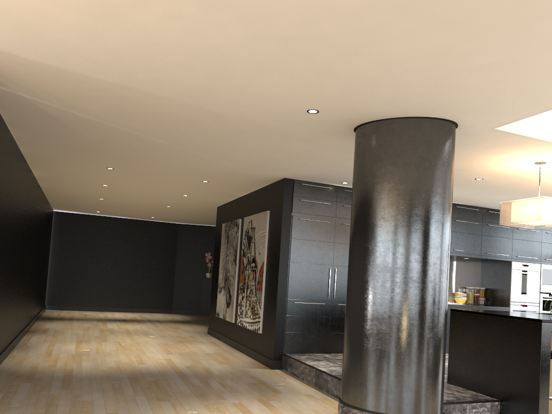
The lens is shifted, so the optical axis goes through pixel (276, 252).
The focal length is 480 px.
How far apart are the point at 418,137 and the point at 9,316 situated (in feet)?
18.7

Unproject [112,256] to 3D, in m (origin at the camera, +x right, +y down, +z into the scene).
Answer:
(-4.72, 0.11, 13.72)

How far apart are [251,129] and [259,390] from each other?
2.88 metres

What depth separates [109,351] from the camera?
732 centimetres

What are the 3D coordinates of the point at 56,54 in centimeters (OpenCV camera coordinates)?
(-151, -137, 328)

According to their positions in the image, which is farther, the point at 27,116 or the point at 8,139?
the point at 8,139

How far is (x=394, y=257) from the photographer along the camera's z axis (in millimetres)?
4029

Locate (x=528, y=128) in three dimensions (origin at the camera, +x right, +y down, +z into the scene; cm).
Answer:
(232, -115, 438)

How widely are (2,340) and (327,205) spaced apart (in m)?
4.72

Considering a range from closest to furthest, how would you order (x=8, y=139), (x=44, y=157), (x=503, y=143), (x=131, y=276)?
(x=503, y=143) → (x=8, y=139) → (x=44, y=157) → (x=131, y=276)

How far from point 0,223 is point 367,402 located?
4.28 m

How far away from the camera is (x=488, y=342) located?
16.1 feet

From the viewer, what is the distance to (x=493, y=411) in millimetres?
4691

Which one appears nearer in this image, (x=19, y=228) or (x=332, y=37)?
(x=332, y=37)

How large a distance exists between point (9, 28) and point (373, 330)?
3.42 metres

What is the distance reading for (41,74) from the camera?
3657mm

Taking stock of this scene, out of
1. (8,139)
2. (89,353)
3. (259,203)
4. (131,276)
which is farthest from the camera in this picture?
(131,276)

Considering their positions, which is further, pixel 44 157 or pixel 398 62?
pixel 44 157

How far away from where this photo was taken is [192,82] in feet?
11.9

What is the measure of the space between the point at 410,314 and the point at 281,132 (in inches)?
84.9

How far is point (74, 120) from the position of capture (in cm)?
477

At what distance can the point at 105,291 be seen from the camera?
44.7 feet

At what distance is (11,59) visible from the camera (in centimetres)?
341
